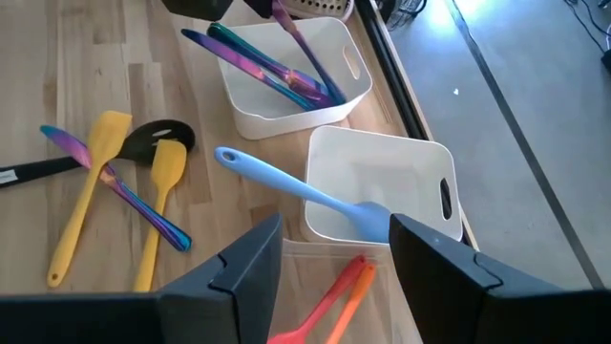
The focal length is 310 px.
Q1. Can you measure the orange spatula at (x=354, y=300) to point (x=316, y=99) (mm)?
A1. 281

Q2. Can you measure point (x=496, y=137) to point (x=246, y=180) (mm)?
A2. 1695

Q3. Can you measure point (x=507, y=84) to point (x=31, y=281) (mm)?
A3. 2250

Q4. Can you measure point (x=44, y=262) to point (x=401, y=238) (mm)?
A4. 413

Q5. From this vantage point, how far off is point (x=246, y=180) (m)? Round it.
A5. 0.42

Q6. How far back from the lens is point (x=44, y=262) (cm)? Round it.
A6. 34

